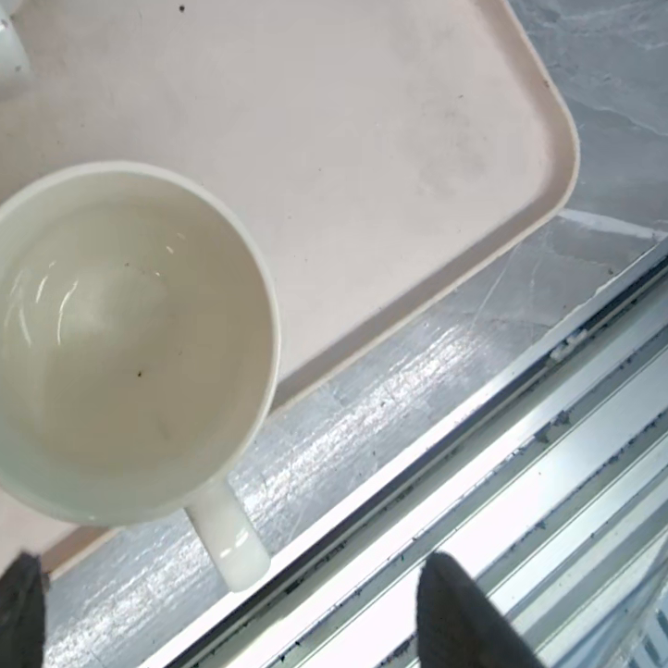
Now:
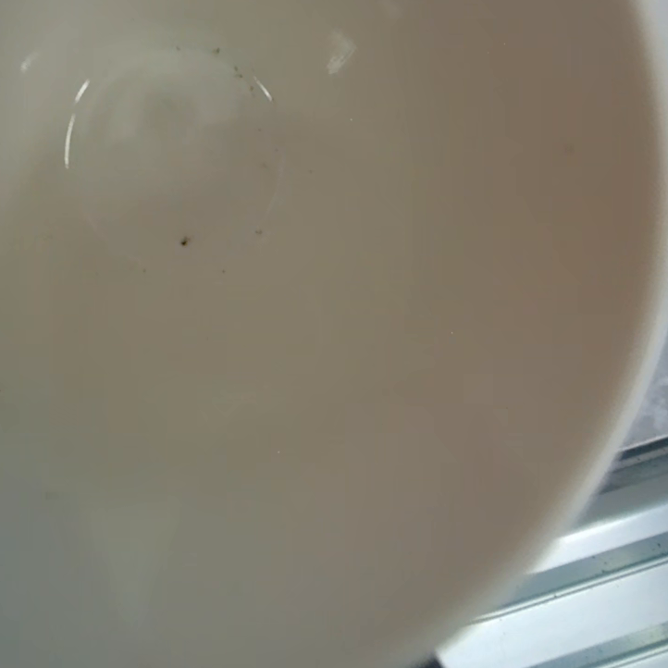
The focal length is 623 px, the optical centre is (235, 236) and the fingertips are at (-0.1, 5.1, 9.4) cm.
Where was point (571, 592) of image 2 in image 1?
[475, 514]
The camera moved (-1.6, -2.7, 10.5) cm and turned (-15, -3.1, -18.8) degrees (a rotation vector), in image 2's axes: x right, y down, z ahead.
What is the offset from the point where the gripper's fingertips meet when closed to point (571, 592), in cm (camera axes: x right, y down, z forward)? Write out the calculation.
Same point in image 1: (475, 514)
Lens distortion: small
Without the rotation = (475, 514) rotated by (15, 3.1, 18.8) degrees = (420, 402)
Parallax in y = 402 − 592 = -190 px
Pixels from centre = 402 − 236 = 166 px
Depth = (focal length × move down − pixels from centre × move ahead) / parallax = (623 × (-2.7) − 166 × 10.5) / (-190) = (-1682.1 − 1743) / (-190) = -3425.1 / (-190) = 18.0 cm
Right of the camera ≈ 9.7 cm
Down from the camera ≈ 9.6 cm
Offset = (right, down, depth) − fingertips = (9.7, 9.6, 18.0) − (-0.1, 5.1, 9.4) = (9.8, 4.5, 8.6) cm
Is that point where the fingertips would close? no
